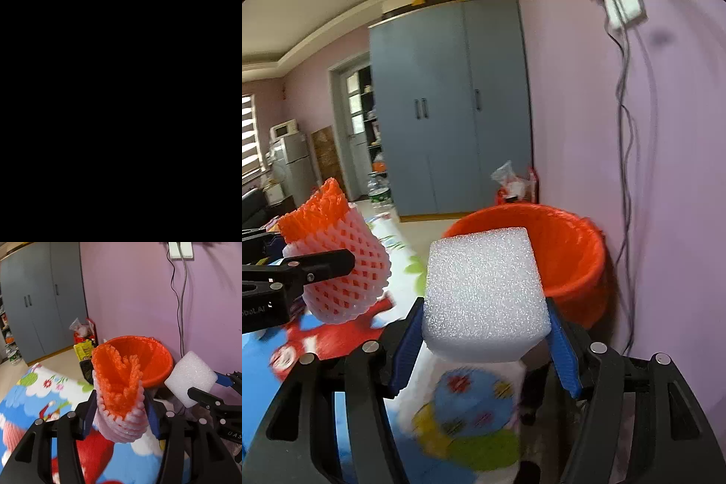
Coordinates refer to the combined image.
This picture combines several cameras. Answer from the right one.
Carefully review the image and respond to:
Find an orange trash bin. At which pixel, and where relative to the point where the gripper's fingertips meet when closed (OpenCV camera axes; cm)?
(565, 257), offset (15.9, -0.9, 30.6)

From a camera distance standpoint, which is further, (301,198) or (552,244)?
(301,198)

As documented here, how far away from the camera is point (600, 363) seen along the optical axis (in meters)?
0.062

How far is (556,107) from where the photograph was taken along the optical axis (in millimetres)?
645

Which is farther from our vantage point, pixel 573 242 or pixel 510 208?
pixel 510 208

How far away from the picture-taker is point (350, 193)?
292.1cm

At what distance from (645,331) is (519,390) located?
0.548ft

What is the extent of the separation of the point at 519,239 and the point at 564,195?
62.4 centimetres

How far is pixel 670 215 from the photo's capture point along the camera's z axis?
0.173 metres

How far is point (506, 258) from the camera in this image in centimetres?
12.4

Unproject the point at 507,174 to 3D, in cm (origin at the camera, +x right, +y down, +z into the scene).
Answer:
(16.7, -47.5, 157.2)

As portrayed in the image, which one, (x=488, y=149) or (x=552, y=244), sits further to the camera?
(x=488, y=149)

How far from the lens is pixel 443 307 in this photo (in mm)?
107

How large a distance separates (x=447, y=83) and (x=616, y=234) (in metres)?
1.629

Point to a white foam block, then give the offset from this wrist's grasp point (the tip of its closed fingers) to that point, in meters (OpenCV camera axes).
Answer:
(483, 291), offset (-0.002, -0.015, -0.017)

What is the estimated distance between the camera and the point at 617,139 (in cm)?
26.6

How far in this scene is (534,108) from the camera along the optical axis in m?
1.254

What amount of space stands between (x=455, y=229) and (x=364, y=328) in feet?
0.734

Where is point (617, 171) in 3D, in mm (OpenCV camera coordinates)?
(198, -105, 288)
